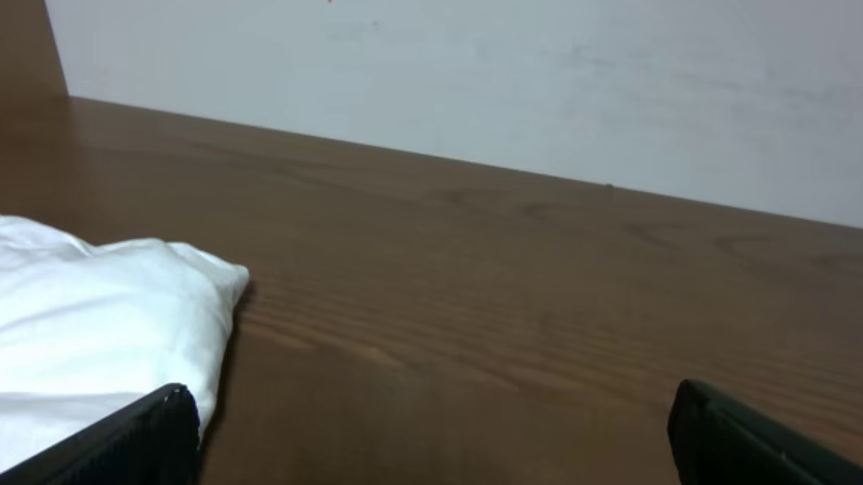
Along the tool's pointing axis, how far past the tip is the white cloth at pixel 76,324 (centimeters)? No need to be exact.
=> 13 centimetres
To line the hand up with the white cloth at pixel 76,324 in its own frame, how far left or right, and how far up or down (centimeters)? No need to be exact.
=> 18 centimetres left; 8 centimetres down
